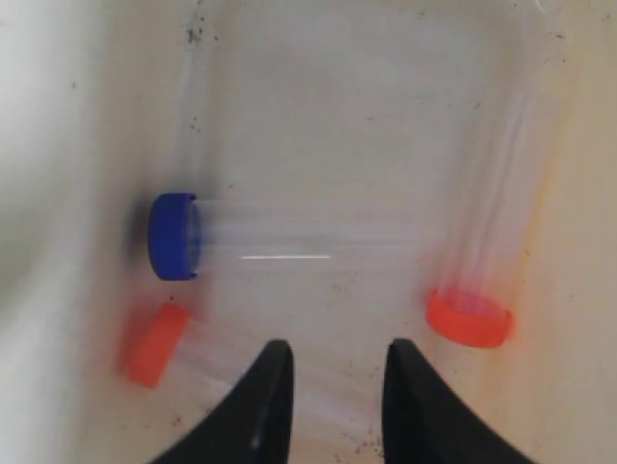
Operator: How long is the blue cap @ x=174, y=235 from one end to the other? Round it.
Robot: 0.03 m
